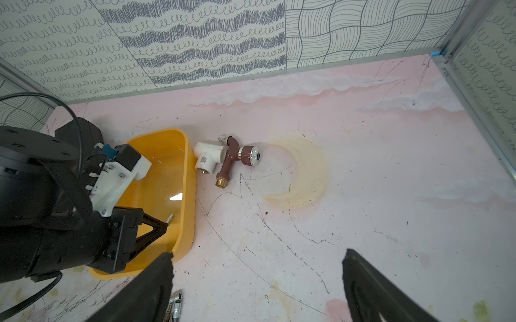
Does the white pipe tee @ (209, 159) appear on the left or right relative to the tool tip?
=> left
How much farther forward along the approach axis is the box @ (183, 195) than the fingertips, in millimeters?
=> ~179 mm
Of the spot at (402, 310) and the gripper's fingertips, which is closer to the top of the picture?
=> the gripper's fingertips
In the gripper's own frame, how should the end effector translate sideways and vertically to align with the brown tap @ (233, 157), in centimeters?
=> 4.8 cm to the left / 7.7 cm down
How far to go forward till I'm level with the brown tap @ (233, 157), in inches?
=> ~10.5 in
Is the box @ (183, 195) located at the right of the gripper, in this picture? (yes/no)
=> no
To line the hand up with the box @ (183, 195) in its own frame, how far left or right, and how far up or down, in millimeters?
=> 122 mm to the left / 100 mm down
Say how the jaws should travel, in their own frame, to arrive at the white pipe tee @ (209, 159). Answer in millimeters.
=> 96 mm to the left / 79 mm down / 261 mm forward
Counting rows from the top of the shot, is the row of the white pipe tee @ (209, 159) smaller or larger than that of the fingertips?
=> smaller
